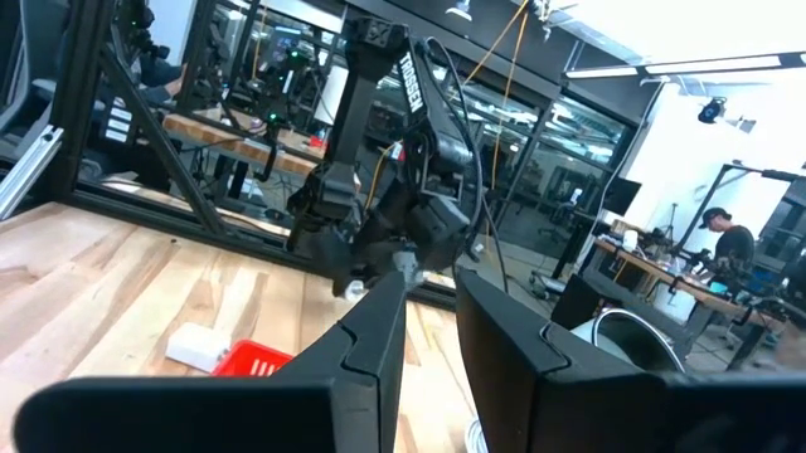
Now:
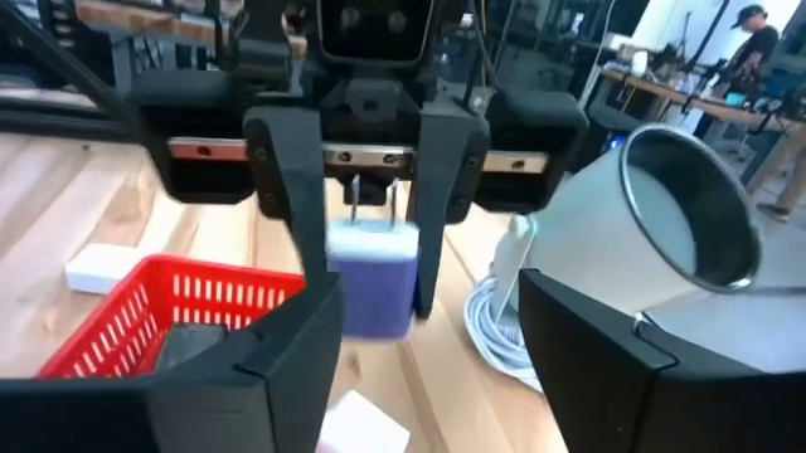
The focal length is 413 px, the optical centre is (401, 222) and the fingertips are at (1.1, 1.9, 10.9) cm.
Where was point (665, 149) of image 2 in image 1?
[628, 327]
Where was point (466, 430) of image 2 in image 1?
out of view
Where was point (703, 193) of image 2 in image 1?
[655, 364]
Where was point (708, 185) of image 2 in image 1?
[658, 358]
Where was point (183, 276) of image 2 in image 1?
[261, 359]
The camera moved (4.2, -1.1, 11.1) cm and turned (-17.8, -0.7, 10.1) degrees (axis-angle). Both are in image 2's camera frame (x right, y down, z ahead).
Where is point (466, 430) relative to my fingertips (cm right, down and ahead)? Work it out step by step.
Match in image 1: out of view, so can't triangulate
Estimated depth: about 27.3 cm
Right of the camera: about 4.4 cm
Down from the camera: about 13.9 cm
Offset = (right, down, depth) - fingertips = (4.4, 13.9, 27.3) - (1.1, 1.9, 10.9) = (3.3, 12.0, 16.4) cm
Would closing now pinch that exact spot? no
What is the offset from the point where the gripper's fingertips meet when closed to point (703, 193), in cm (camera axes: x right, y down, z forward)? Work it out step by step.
Match in image 1: (655, 364)
Lens distortion: small
With the camera's turn undone = (655, 364) rotated by (17.8, 0.7, -10.1) degrees = (661, 187)
Parallax in x = 661 - 703 = -42 px
Pixels from centre = 661 - 401 = 260 px
Depth = (focal length * move right - pixels from centre * move ahead) / parallax = (413 * 4.2 - 260 * 11.1) / (-42) = (1734.6 - 2886) / (-42) = -1151.4 / (-42) = 27.4 cm
Right of the camera: about 20.4 cm
Down from the camera: about -2.0 cm
Offset = (right, down, depth) - fingertips = (20.4, -2.0, 27.4) - (1.1, 1.9, 10.9) = (19.3, -3.9, 16.5) cm
Would closing now pinch that exact spot? no
